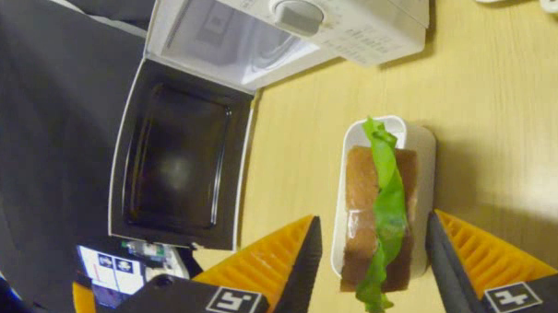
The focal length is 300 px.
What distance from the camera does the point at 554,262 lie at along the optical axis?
0.376 ft

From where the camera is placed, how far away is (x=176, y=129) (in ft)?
1.699

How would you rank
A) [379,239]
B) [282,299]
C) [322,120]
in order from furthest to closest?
[322,120] → [379,239] → [282,299]

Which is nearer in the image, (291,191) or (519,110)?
(519,110)

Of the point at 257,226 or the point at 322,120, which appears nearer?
the point at 322,120

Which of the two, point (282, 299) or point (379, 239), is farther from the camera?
point (379, 239)

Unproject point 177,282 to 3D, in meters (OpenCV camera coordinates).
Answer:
(-0.036, 0.048, 0.086)

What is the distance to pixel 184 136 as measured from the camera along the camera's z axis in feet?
1.724

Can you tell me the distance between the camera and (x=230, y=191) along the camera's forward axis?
1.794 ft

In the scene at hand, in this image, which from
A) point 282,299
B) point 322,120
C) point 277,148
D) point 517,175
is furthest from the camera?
point 277,148

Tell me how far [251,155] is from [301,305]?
0.465 m

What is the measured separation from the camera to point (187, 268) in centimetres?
126.8

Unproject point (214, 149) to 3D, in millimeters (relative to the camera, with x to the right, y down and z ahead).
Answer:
(-122, -11, 548)

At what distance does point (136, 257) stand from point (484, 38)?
1679 mm

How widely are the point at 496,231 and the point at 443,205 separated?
0.173 ft

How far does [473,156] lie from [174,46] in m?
0.491

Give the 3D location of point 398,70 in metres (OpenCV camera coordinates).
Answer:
(0.120, -0.099, 0.270)

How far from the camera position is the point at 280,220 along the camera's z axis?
42.4 centimetres

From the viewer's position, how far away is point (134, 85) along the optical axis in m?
0.474

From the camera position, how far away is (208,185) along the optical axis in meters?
0.540

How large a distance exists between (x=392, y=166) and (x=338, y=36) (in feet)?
0.534

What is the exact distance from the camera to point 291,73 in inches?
17.56

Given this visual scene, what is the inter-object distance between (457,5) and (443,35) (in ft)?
0.127
